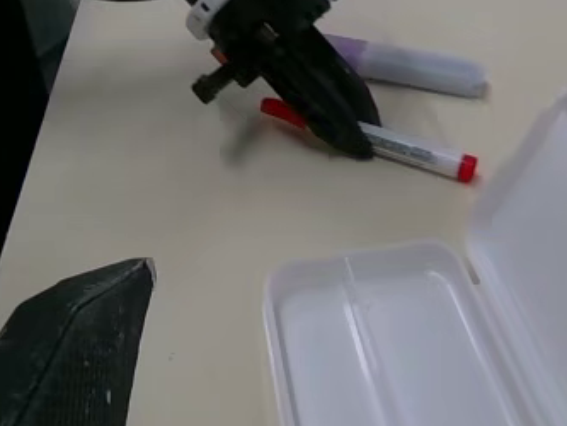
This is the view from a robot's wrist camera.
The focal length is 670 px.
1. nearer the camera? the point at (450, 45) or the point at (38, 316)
The point at (38, 316)
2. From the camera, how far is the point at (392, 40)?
Approx. 17.7 inches
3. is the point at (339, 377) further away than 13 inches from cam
No
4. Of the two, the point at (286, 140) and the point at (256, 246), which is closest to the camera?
The point at (256, 246)
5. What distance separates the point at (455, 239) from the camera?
Approx. 12.2 inches
